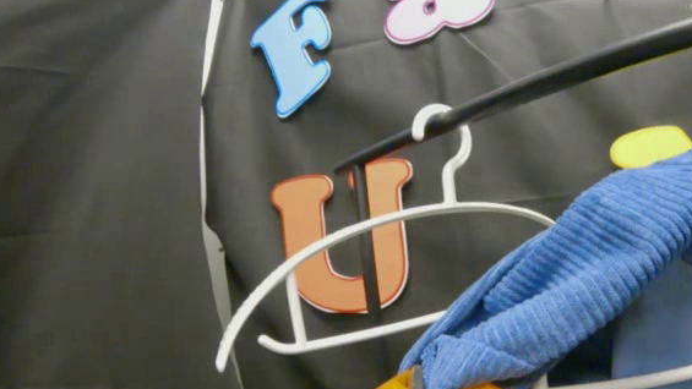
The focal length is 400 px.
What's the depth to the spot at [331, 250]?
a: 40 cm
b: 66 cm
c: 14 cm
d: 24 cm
b: 66 cm
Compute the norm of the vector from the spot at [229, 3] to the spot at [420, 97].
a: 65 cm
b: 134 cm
a: 65 cm
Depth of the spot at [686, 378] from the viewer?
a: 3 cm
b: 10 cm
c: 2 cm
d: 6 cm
b: 10 cm
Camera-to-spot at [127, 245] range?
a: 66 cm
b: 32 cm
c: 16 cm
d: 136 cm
a: 66 cm
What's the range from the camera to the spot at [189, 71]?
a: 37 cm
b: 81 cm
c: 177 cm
b: 81 cm
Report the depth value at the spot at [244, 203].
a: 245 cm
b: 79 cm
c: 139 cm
b: 79 cm
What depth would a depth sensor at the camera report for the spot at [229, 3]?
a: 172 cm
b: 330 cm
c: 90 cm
c: 90 cm
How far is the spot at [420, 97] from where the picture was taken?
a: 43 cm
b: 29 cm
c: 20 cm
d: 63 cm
d: 63 cm
